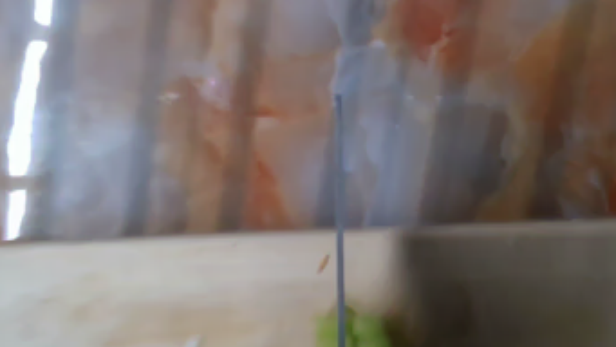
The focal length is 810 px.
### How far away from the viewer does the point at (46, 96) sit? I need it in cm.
33 cm

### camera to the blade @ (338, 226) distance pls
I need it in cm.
28 cm

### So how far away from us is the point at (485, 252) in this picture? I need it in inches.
11 in

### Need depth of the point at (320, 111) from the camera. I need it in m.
0.30 m

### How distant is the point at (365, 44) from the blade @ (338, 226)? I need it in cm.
7 cm

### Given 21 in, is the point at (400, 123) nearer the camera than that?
Yes

